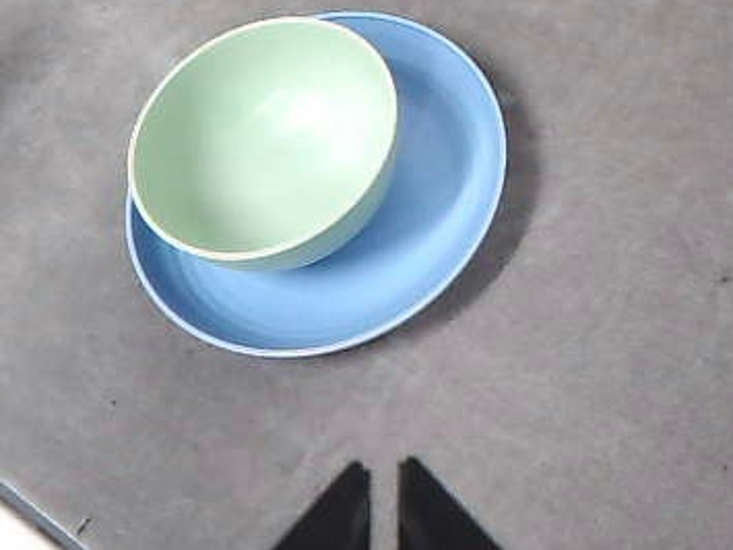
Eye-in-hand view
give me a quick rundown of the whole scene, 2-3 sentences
A light green bowl sits tilted on a blue plate, on a grey, slightly mottled surface. Two dark gripper fingertips show at the bottom of the frame, and an edge of the surface is visible in the lower left corner.
Estimate how far from the lens point (508,526) is.
about 390 millimeters
Point (508,526) and the plate at (438,197): distance?
about 161 millimeters
Find the distance between point (294,453) and point (304,410).
about 21 millimeters
How far away does the plate at (438,197) sit from the point where this was shot?
about 458 millimeters
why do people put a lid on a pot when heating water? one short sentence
It traps heat so the water boils faster.
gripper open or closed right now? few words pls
Nearly closed, small gap
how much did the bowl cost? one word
Unknown
